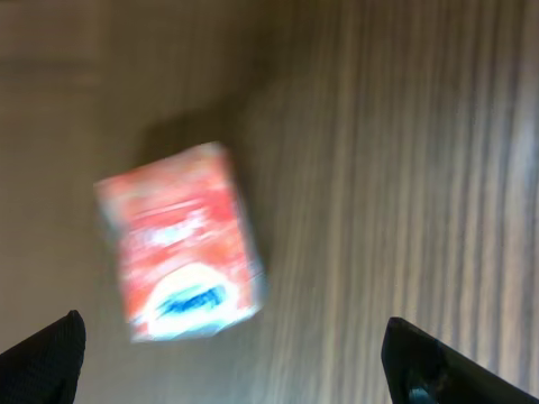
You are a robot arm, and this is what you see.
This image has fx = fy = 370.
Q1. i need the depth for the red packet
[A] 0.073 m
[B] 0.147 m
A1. [B] 0.147 m

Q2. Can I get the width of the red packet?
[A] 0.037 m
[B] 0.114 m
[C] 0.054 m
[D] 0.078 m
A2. [C] 0.054 m

